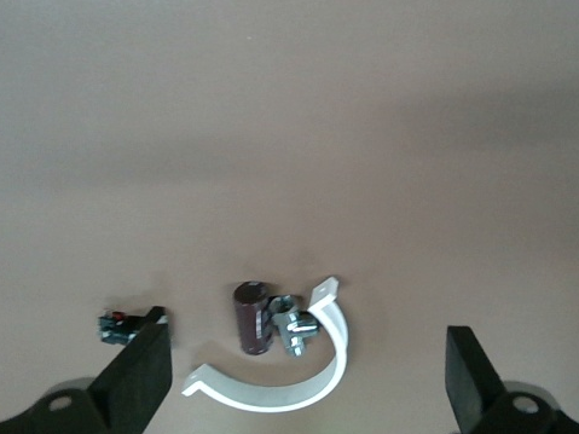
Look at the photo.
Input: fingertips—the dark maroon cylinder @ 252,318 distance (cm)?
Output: 24.9 cm
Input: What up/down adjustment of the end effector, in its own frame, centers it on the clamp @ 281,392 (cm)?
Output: down 18.2 cm
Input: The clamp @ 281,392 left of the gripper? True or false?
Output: true
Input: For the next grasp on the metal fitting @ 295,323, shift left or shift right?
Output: left
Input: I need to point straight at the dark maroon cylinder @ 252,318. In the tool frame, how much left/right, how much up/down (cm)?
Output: left 6.3 cm / down 8.0 cm
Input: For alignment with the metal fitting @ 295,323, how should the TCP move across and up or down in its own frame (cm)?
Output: left 2.7 cm / down 9.0 cm
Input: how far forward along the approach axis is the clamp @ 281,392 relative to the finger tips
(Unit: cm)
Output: 28.8 cm
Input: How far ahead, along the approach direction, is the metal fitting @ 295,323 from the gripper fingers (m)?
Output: 0.240 m
